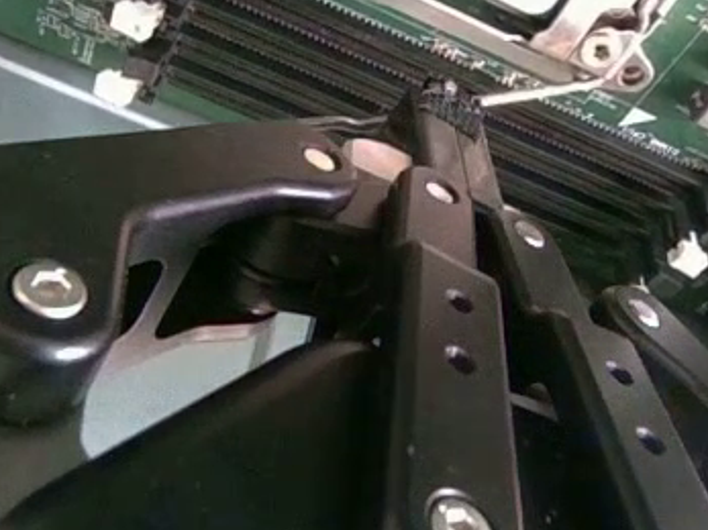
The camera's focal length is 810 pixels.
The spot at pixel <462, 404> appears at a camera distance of 0.078 metres.
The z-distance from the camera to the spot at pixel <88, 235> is 0.080 metres.
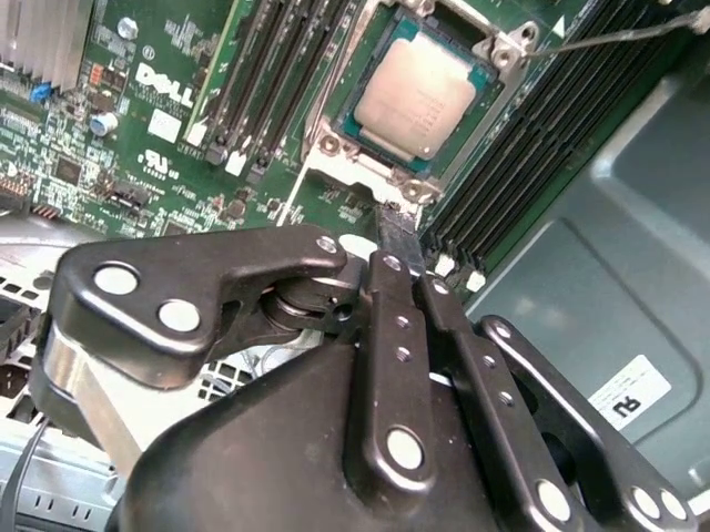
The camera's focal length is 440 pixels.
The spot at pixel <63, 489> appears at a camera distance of 0.221 metres.
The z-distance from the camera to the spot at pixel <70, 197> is 0.225 metres.
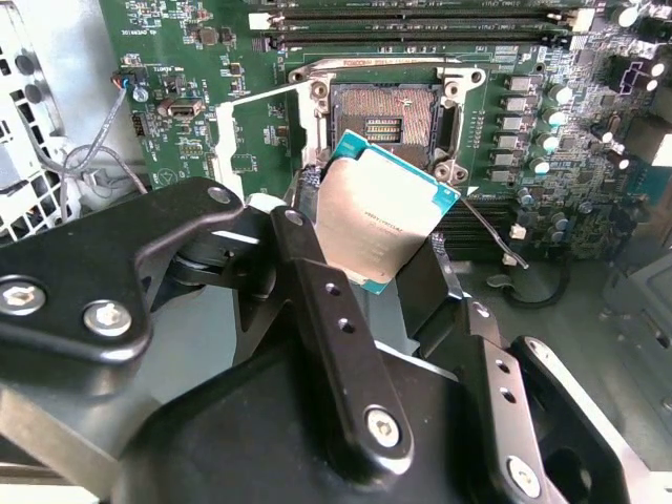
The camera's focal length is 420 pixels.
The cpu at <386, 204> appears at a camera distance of 0.143 metres.
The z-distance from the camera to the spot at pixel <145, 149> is 0.247 metres.
